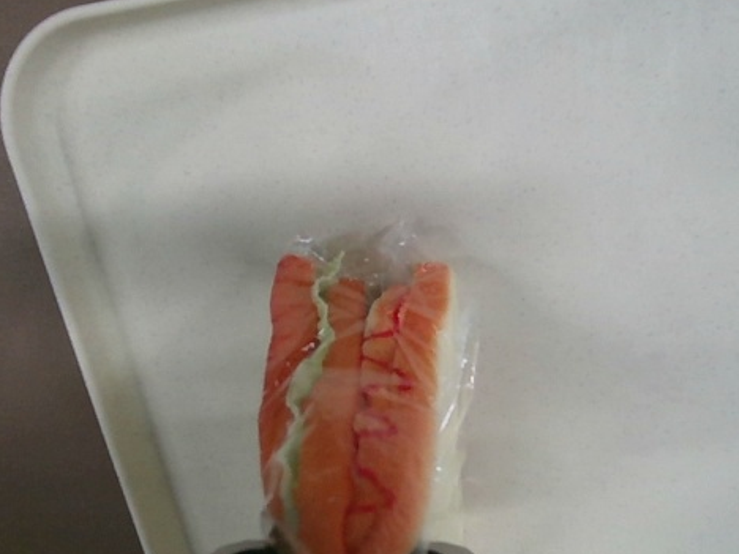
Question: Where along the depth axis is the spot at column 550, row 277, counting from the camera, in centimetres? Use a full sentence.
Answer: Relative to the camera, the spot at column 550, row 277 sits at a depth of 19.6 centimetres.

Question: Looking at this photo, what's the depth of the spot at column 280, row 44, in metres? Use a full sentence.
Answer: The camera is separated from the spot at column 280, row 44 by 0.188 metres.

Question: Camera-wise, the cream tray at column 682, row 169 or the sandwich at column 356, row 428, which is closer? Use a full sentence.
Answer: Weighing the cream tray at column 682, row 169 against the sandwich at column 356, row 428 for camera distance, the nearer is the sandwich.

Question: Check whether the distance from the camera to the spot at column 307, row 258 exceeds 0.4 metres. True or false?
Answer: false

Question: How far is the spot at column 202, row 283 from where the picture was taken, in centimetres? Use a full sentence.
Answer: The camera sees the spot at column 202, row 283 at a depth of 20.7 centimetres.

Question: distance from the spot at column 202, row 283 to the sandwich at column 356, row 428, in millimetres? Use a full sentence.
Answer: The straight-line distance between the spot at column 202, row 283 and the sandwich at column 356, row 428 is 101 millimetres.

